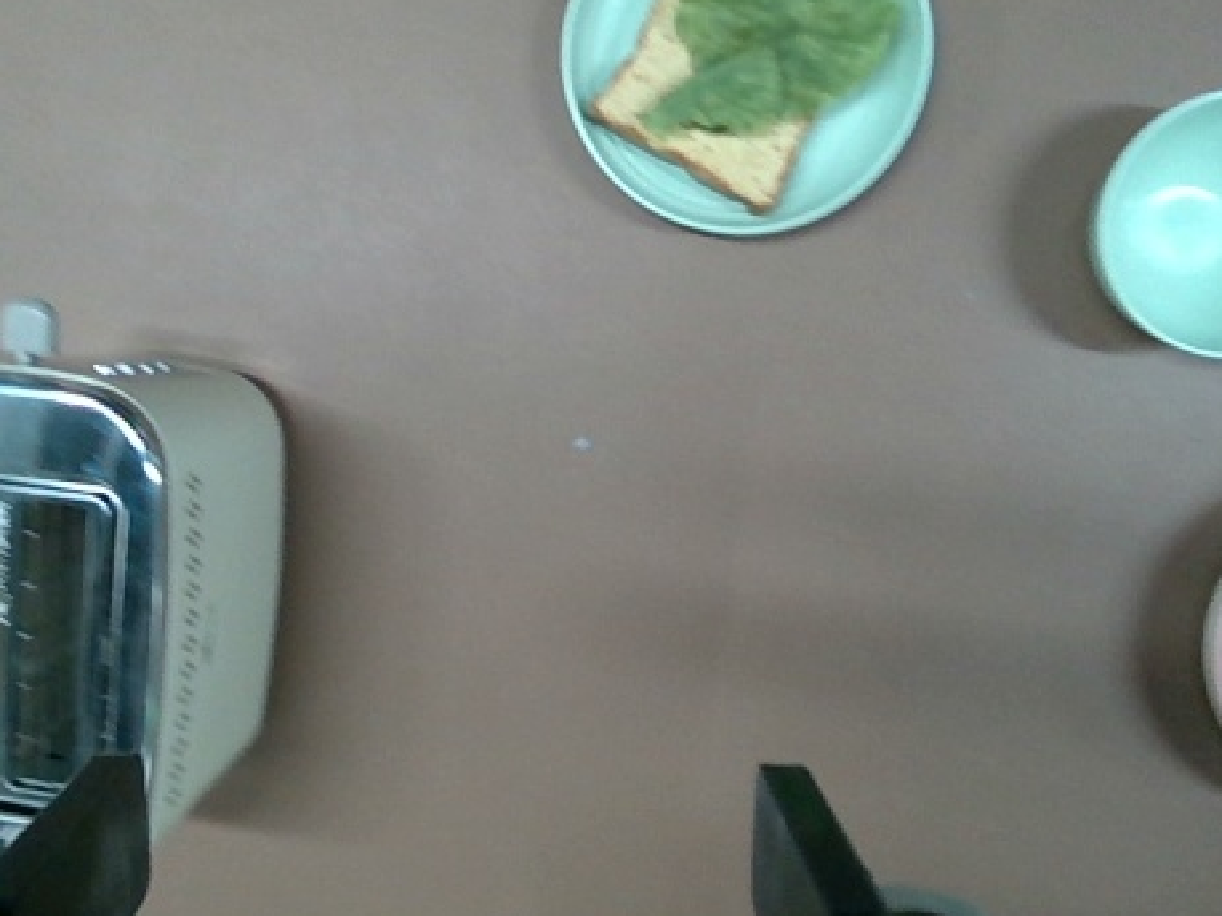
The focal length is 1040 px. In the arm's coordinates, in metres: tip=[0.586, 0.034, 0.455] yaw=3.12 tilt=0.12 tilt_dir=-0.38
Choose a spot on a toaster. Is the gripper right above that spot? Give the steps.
Toaster: at (115, 485)
Spot straight below the gripper: (590, 498)
Error right in the picture ≈ -0.203 m
Error up in the picture ≈ 0.028 m
Picture right, in the arm's axes = (cos(yaw), sin(yaw)) = (cos(3.12), sin(3.12)) = (-1.000, 0.022)
Picture up, in the arm's axes = (-sin(yaw), cos(yaw)) = (-0.022, -1.000)
Move = error right × picture right + error up × picture up = -0.203 × (-1.000, 0.022) + 0.028 × (-0.022, -1.000) = (0.202, -0.032) m
Goal = tip + move = (0.586, 0.034) + (0.202, -0.032) = (0.788, 0.002) m
Distance to move = √(0.202² + (-0.032)²) = 0.205 m
Lined up (within 0.02 m)? 0.205 ≥ 0.02, so no
